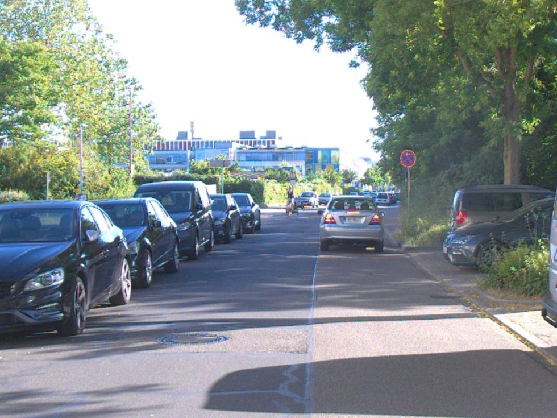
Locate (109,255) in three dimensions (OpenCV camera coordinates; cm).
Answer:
(-211, 56, 1171)

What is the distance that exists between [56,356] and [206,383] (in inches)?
85.0

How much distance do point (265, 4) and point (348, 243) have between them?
10.0 meters

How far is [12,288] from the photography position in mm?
9601

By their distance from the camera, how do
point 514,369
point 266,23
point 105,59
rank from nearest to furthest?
point 514,369, point 266,23, point 105,59

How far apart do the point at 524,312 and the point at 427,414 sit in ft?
19.0

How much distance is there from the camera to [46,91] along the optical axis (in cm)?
5399

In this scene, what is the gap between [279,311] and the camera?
12.1 meters

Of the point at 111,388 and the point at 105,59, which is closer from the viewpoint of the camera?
the point at 111,388

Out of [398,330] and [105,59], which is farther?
[105,59]

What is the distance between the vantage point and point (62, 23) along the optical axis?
58.7 metres

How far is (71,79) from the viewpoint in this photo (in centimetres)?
5738

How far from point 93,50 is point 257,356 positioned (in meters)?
54.2

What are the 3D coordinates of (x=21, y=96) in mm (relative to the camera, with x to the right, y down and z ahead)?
(-14290, -5949, 51985)

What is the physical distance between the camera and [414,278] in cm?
1690

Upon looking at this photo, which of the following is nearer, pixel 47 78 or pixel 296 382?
pixel 296 382

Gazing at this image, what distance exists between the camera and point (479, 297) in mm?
13550

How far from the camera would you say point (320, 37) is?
28.6 meters

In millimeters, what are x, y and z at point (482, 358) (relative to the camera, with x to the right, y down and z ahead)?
(1956, 1368, 8719)

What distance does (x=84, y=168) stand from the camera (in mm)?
58309

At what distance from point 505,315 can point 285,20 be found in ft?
59.5

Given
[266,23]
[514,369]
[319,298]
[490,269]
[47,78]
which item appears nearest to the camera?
[514,369]

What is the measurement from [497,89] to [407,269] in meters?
8.29
